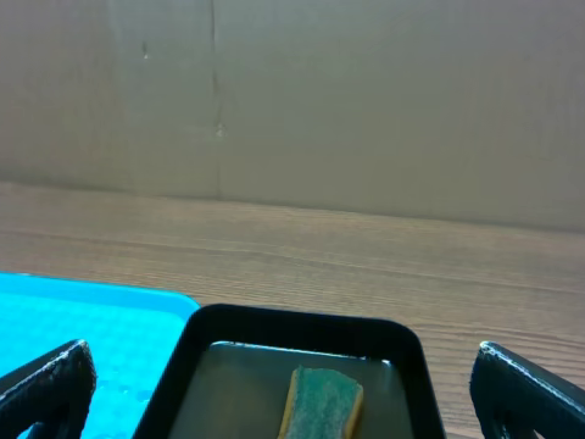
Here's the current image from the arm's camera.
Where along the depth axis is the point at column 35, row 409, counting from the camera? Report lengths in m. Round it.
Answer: 0.07
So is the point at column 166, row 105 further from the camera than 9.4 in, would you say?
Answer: yes
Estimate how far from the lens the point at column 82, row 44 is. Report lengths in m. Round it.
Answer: 0.56
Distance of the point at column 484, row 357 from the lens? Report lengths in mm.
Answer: 91
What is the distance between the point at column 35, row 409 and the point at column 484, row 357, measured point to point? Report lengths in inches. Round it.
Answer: 4
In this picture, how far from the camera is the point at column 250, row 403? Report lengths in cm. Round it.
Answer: 29
